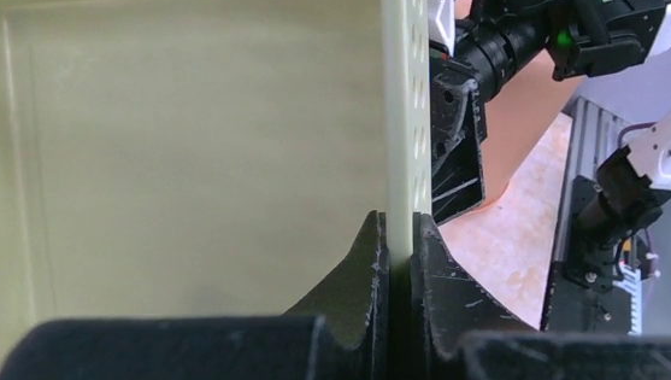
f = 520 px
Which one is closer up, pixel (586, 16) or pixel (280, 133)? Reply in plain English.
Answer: Comparing how far pixel (586, 16) and pixel (280, 133) are from the camera, the nearer is pixel (280, 133).
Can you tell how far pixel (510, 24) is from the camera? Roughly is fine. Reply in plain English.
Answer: From the lens, pixel (510, 24) is about 341 millimetres away.
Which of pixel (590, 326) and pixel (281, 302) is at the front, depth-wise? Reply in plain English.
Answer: Looking at pixel (590, 326) and pixel (281, 302), what sits nearer the lens is pixel (281, 302).
